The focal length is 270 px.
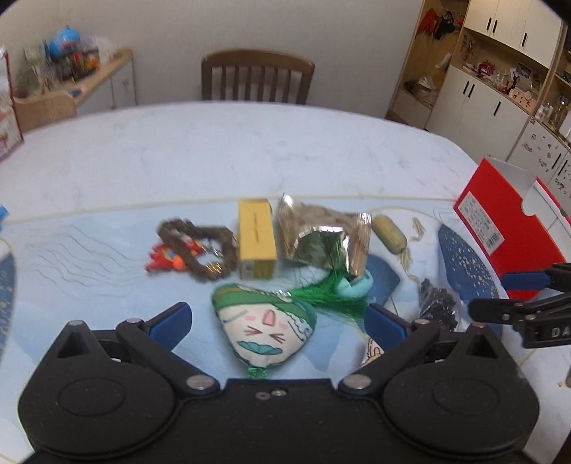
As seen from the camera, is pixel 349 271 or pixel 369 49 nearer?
pixel 349 271

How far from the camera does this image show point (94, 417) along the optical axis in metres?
0.038

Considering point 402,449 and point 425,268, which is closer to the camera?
point 402,449

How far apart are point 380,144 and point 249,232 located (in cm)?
37.5

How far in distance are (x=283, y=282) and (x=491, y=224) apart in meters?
0.323

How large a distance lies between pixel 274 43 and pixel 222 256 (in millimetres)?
1082

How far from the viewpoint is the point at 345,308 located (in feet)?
0.750

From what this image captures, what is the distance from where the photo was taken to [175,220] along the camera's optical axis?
24.1 centimetres

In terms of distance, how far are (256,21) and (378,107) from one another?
0.795m

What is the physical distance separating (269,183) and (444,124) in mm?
2595

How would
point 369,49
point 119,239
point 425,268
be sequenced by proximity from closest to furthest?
point 119,239
point 425,268
point 369,49

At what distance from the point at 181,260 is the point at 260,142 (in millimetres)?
251

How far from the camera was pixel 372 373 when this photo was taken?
0.206 ft

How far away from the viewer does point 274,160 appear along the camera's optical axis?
369 millimetres

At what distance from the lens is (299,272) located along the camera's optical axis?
0.828 feet

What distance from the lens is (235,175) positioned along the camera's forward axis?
1.098 ft

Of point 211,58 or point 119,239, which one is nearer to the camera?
point 119,239

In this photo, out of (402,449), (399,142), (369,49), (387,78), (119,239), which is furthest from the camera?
(387,78)

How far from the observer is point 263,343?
0.533 ft

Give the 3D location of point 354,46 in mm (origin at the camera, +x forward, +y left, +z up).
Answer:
(958, -343, 918)

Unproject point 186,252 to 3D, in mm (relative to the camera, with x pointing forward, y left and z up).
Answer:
(224, 82, -8)

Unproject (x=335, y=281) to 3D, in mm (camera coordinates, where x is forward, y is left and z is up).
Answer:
(231, -49, -34)

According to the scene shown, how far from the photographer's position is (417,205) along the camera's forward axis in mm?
359
